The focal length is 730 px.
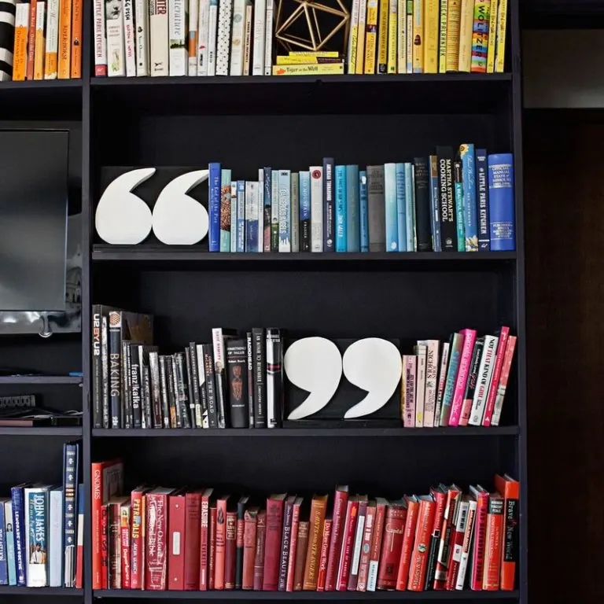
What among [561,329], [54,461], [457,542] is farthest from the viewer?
[561,329]

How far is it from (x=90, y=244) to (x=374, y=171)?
2.41 ft

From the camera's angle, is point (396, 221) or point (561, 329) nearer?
point (396, 221)

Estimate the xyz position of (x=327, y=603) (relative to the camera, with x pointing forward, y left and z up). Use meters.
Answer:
(1.84, -0.06, -0.76)

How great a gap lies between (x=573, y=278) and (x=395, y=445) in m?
0.93

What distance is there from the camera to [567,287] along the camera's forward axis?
2484 millimetres

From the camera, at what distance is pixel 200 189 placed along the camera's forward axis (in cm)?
188

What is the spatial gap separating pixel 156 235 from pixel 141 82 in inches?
15.0

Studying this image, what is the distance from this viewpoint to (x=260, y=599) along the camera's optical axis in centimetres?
187

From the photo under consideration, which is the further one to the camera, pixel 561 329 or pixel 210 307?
pixel 561 329

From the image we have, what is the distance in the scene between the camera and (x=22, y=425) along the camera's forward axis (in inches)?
72.1

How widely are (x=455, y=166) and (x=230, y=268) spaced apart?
652 millimetres

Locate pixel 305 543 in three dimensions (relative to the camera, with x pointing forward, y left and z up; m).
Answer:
(1.79, -0.01, -0.59)

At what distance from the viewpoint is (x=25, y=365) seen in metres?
2.09

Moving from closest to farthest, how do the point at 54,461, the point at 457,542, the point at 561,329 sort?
1. the point at 457,542
2. the point at 54,461
3. the point at 561,329

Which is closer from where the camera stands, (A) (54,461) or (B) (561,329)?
(A) (54,461)

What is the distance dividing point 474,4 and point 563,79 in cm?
81

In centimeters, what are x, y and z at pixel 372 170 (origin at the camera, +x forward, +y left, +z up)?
(183, -18, 33)

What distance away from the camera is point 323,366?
1828mm

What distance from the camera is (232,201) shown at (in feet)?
6.01

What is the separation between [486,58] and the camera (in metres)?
1.80

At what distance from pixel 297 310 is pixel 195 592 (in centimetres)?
78

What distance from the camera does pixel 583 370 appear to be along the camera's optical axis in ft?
8.15
